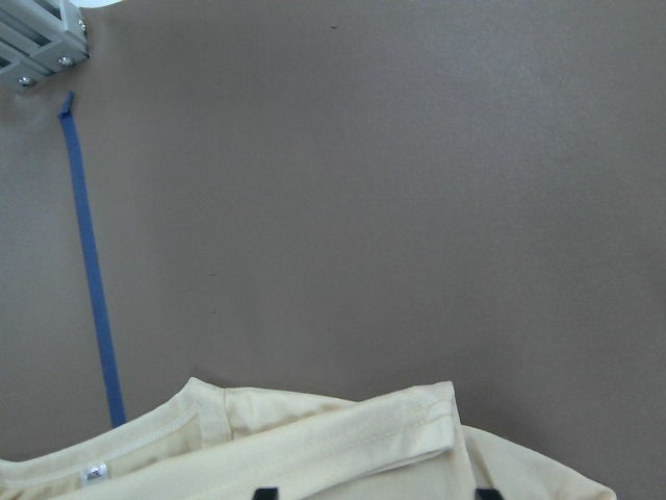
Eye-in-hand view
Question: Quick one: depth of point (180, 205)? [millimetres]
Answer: 286 millimetres

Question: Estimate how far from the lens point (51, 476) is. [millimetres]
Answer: 283 millimetres

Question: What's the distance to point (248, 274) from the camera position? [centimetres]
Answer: 26.8 centimetres

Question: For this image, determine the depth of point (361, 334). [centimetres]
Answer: 24.5 centimetres

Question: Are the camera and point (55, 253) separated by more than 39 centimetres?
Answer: No

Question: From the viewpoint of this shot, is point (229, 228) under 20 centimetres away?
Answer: No

